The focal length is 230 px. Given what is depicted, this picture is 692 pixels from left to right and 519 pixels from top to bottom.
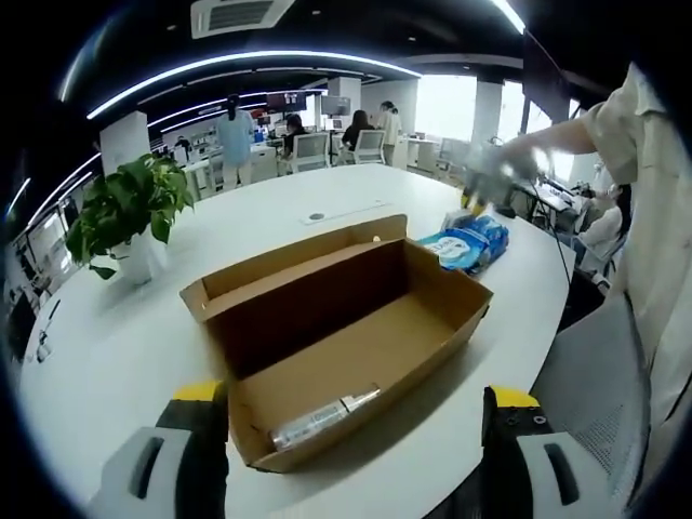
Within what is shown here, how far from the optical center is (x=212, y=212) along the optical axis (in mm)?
672

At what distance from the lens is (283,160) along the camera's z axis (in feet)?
8.147

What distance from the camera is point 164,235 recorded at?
327mm

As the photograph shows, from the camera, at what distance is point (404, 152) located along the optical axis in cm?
365.3

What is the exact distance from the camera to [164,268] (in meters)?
0.418

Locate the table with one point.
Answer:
[97, 357]

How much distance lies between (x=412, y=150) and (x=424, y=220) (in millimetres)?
4296

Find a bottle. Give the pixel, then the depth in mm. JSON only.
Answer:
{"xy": [322, 416], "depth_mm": 187}

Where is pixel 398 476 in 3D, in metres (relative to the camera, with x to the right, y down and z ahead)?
(0.041, 0.190, 0.161)

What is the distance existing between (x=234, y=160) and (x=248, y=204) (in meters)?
1.976

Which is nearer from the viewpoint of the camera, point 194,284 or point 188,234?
point 194,284

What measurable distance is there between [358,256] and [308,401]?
185 millimetres

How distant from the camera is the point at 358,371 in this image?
0.256m

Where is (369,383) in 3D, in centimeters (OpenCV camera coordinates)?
(1.4, 11.6, 24.4)

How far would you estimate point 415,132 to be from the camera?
411.4 centimetres

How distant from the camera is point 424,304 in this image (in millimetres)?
334

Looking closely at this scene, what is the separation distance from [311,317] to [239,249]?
0.307 metres

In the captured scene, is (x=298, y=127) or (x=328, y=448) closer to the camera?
(x=328, y=448)
